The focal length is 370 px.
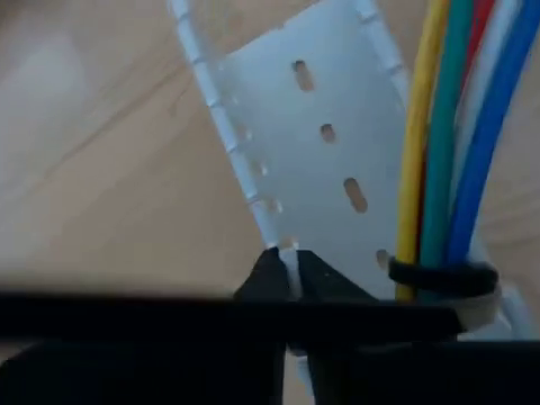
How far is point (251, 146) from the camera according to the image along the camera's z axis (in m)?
0.142

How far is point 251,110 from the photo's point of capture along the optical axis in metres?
0.143

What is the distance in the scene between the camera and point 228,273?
0.147 metres

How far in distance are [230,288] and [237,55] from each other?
9.4 cm

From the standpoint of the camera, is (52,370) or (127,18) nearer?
(52,370)

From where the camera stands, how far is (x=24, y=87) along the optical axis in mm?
178

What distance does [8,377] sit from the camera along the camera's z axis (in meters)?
0.035

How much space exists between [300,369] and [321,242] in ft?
0.163

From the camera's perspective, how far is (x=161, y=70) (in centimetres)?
15.7

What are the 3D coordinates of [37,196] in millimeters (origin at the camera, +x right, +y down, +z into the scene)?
(-114, -3, 176)

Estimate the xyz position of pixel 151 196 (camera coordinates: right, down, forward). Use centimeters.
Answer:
(-5.2, -0.3, 15.8)

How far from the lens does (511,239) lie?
0.116 metres

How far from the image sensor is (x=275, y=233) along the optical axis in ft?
0.454

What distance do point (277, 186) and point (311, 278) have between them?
0.057 m

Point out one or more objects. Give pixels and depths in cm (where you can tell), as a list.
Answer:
- cables [448, 135]
- white slotted channel [333, 147]: 13.3 cm
- black ziptie [440, 277]: 10.2 cm

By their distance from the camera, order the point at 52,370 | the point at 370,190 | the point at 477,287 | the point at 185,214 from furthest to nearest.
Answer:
the point at 185,214, the point at 370,190, the point at 477,287, the point at 52,370

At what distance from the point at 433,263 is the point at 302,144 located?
0.200ft

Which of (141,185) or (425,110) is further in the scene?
(141,185)
